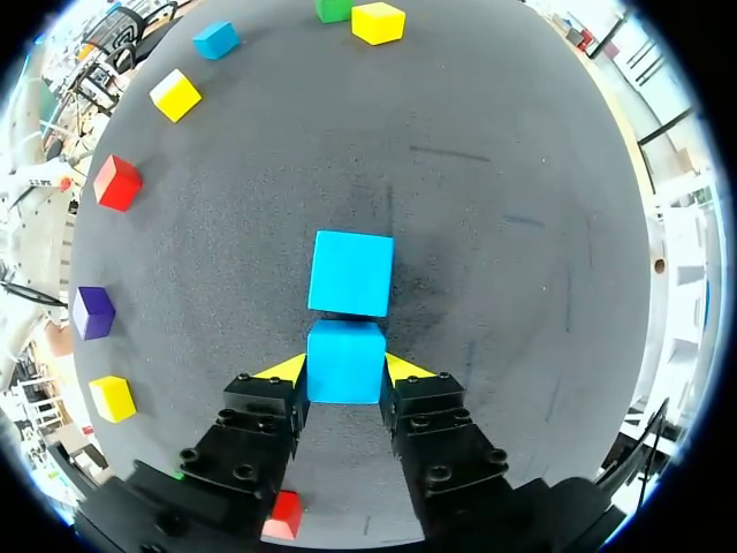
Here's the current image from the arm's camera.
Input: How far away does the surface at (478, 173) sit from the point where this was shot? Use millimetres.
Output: It's 121 mm away.
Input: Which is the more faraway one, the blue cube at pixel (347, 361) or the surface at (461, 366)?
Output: The surface at (461, 366) is further.
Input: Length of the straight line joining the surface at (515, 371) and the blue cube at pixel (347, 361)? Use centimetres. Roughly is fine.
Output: 11 cm or so.
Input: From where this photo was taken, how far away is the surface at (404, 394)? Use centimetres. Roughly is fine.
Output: 7 cm, roughly.
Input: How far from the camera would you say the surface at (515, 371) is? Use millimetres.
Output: Roughly 113 mm from the viewpoint.
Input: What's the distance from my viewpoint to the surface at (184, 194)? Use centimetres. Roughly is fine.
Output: Approximately 12 cm.
